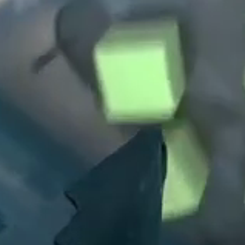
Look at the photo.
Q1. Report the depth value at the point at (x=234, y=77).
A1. ~21.5 centimetres.

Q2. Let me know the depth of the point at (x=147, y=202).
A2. ~8.7 centimetres.

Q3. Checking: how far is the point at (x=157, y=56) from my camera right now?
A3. ~18.6 centimetres.

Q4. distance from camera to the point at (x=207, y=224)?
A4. ~25.1 centimetres.

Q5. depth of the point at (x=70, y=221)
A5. ~6.9 centimetres.

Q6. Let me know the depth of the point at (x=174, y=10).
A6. ~20.7 centimetres.

